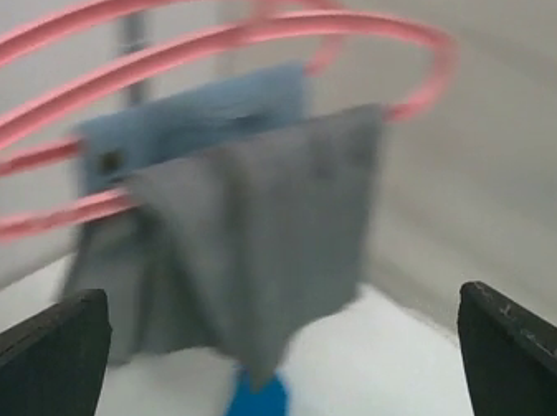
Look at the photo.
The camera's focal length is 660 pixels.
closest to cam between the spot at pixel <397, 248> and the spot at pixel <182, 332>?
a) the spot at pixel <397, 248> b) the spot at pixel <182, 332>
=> b
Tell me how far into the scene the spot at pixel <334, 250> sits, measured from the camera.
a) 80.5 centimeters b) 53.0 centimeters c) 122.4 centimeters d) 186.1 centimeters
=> b
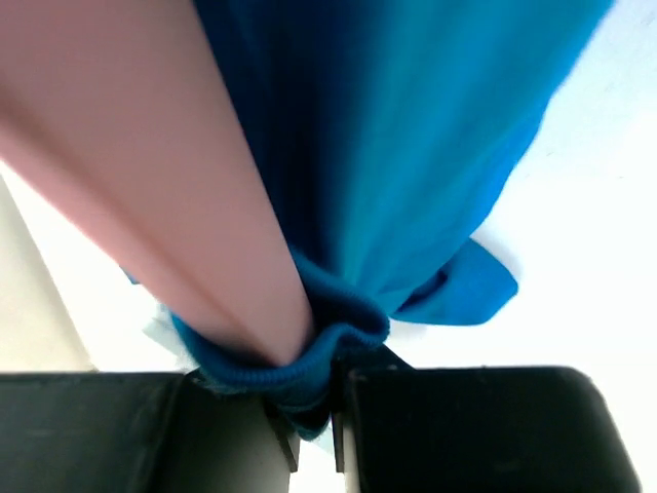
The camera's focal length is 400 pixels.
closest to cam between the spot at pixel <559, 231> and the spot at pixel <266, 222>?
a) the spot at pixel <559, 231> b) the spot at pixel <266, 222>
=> b
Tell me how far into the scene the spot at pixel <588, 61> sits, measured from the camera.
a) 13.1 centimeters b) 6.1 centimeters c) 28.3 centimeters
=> a
